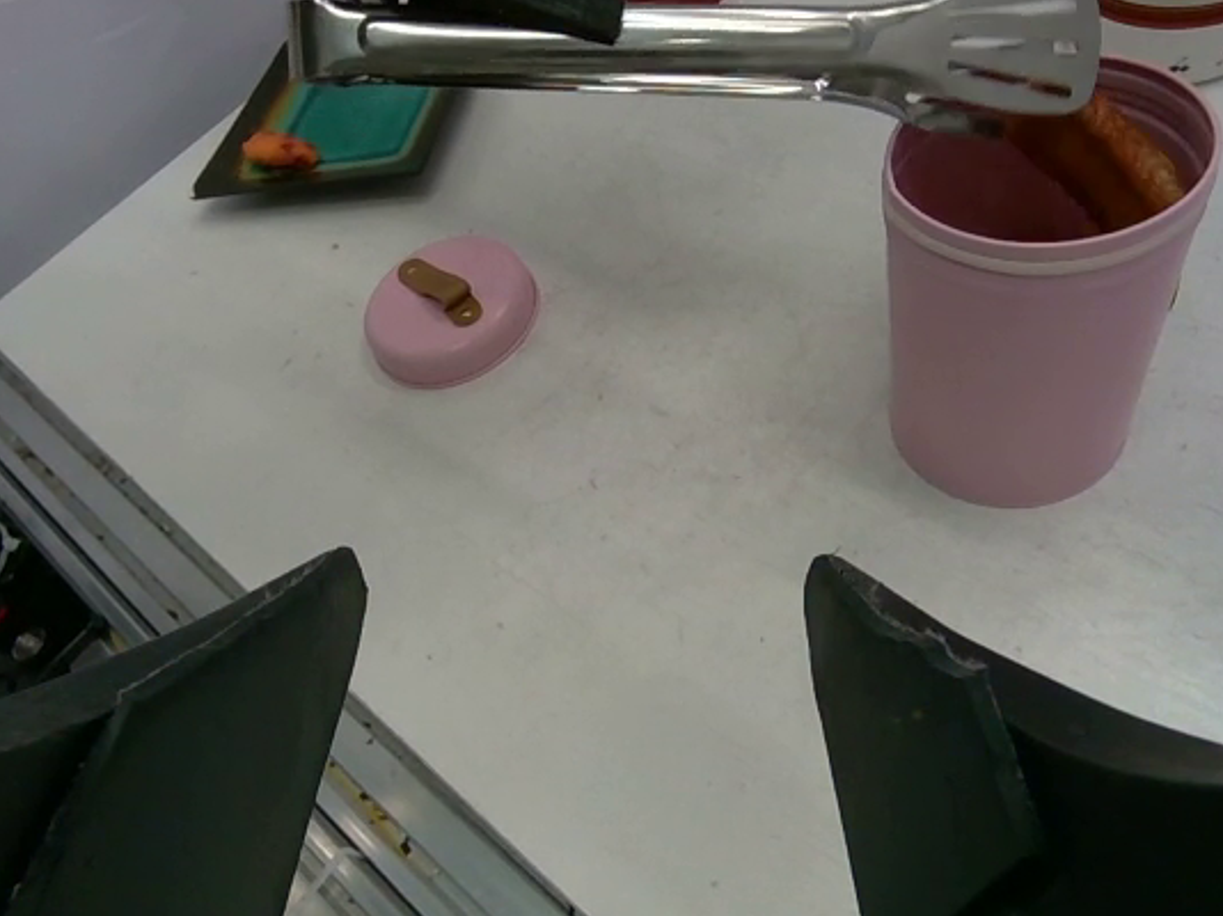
The pink lid at (452, 308): how wide, in centimeters? Spell it out.
=> Eleven centimetres
Guess how far the bowl at (1205, 33) is from the lens. In centimeters, please. Spell it out.
=> Forty-eight centimetres
How far away from the viewer does the pink lid at (452, 308) sit, in centimeters? Spell it out.
=> Fifty-three centimetres
